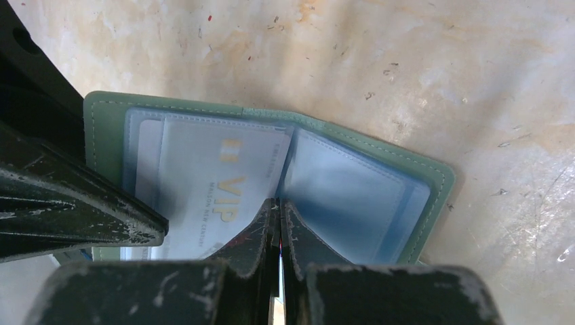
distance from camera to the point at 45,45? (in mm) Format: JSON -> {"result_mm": 283}
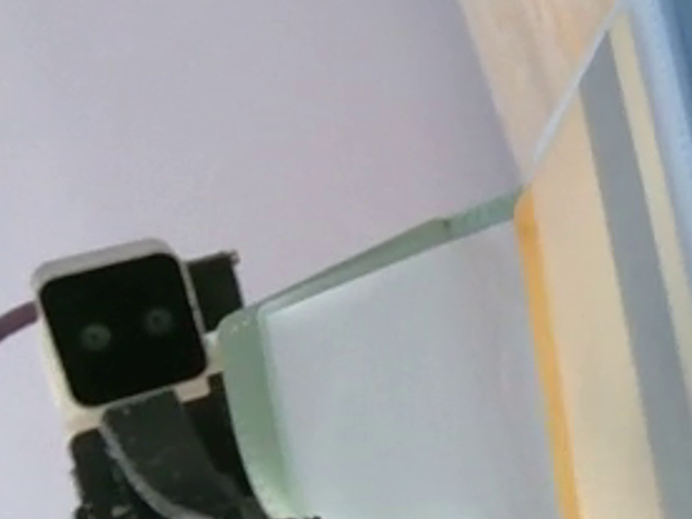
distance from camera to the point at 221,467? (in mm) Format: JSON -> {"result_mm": 290}
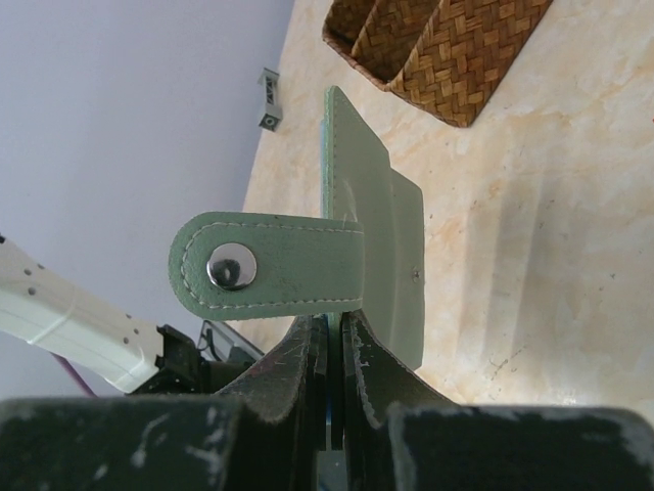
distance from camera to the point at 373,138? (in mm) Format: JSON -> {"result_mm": 162}
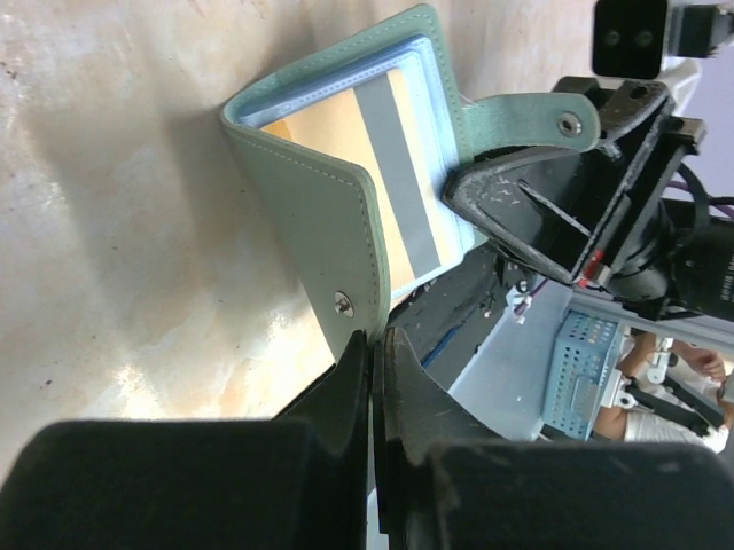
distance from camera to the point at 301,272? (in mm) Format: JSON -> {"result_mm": 167}
